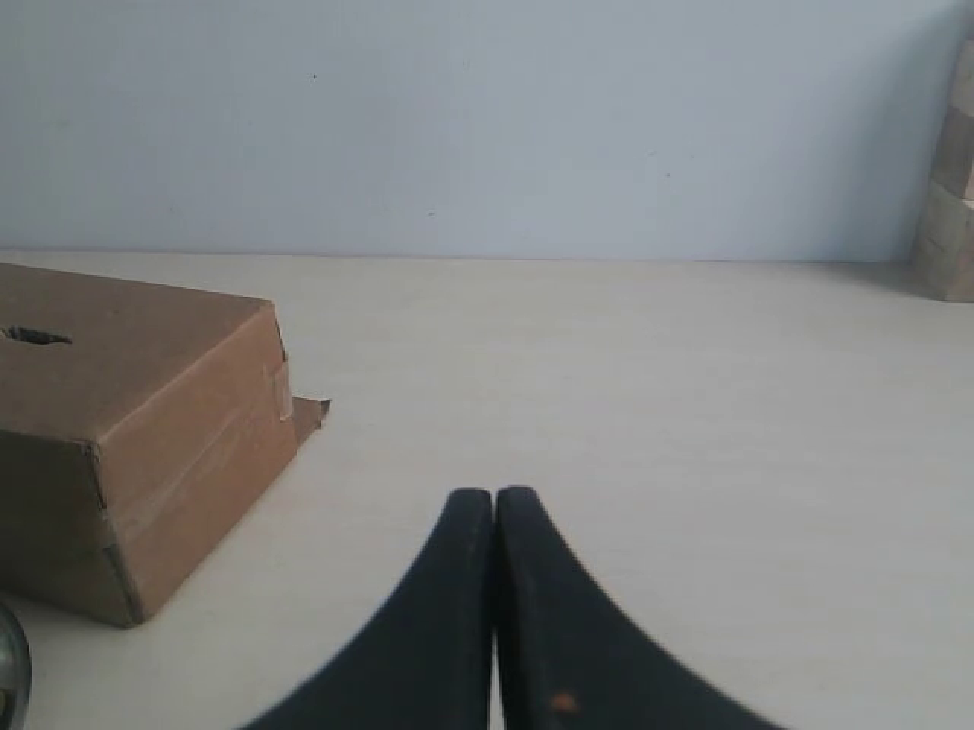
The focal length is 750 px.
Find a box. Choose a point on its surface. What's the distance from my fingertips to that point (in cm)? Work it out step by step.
Where the fingertips would meet: at (494, 548), depth ≈ 12.0 cm
Box: at (145, 440), depth ≈ 31.7 cm
Forward = object depth - fingertip depth = 31.7 - 12.0 = 19.7 cm
Right of the fingertips ≈ -14.4 cm
Down from the fingertips ≈ 0.9 cm
Total distance = √(forward² + right² + down²) = √(19.7² + (-14.4)² + 0.9²) = 24.4 cm
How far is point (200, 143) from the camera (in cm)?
65.1
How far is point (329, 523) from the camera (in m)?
0.40
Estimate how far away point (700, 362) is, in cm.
52.6
